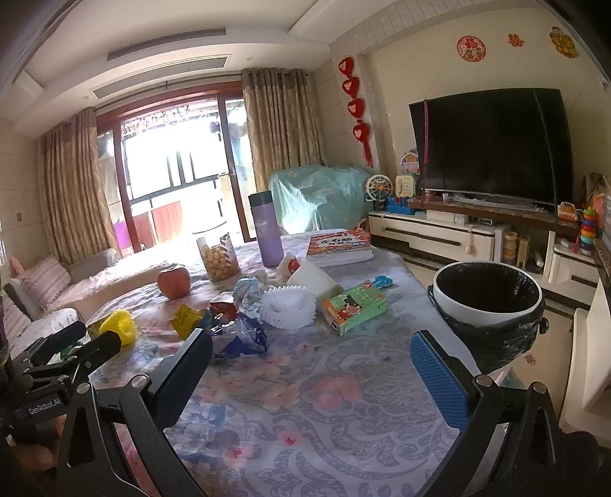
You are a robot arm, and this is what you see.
Question: Tell me how much more distant the spot at pixel [221, 181] is than the spot at pixel [334, 202]. Roughly is fine.
Answer: Around 1.3 m deeper.

Question: What's the straight distance from the spot at pixel [236, 224] over to the spot at pixel [398, 133]? Roughly is fine.
Answer: 2.1 m or so.

Question: What's the depth of the spot at pixel [473, 360] in this frame? Roughly is fine.
Answer: About 0.2 m from the camera.

Question: in the picture how much farther away the spot at pixel [398, 133] is than the spot at pixel [416, 340]
Roughly is fine.
Answer: Depth difference is 1.7 m.

Question: Depth of the spot at pixel [373, 178] from the viewer? Roughly is fine.
Answer: Its depth is about 1.9 m.

